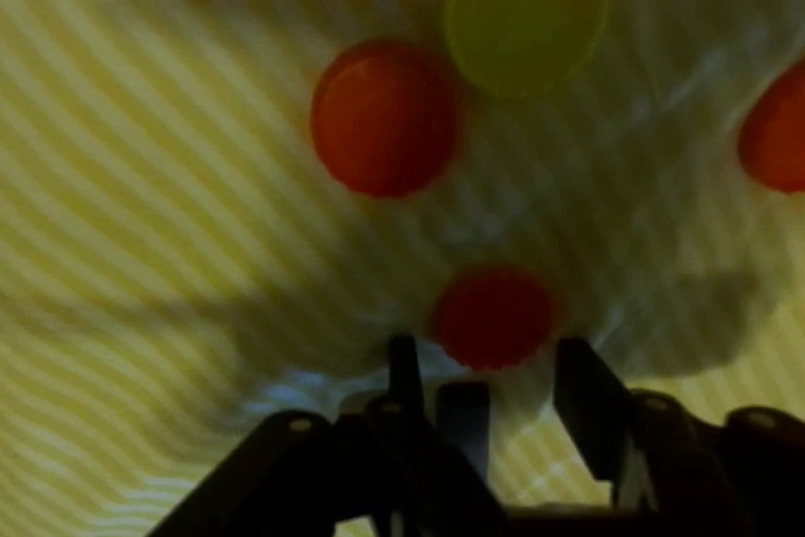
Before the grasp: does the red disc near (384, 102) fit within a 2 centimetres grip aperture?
No
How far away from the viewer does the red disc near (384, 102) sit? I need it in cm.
12.5 centimetres
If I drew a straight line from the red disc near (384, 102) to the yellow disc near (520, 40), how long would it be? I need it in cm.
3.0 centimetres
